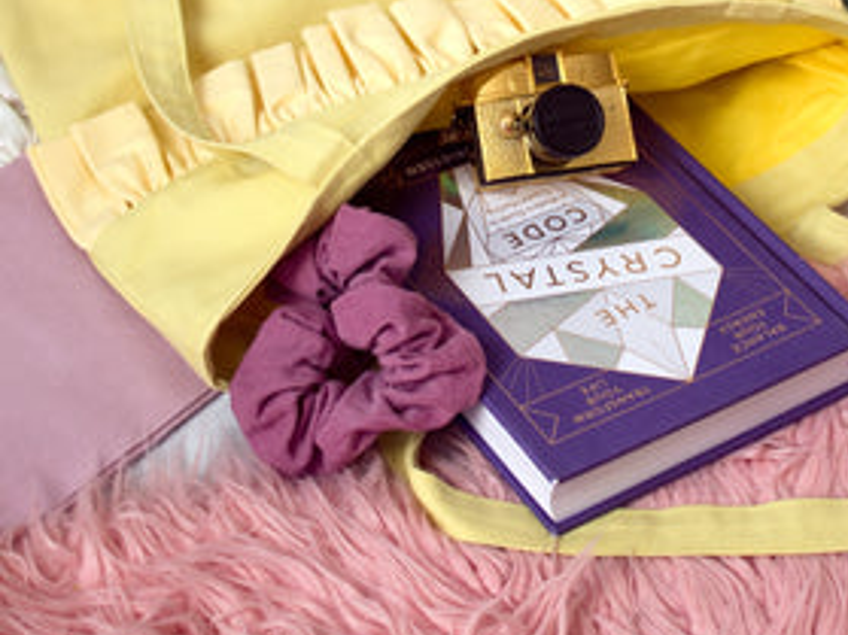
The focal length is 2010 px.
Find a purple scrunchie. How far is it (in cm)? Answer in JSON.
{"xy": [351, 350], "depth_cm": 80.4}
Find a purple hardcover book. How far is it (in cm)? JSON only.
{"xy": [627, 323], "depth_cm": 81.2}
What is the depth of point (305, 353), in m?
0.78
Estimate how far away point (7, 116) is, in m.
0.91
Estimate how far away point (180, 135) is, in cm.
85.3
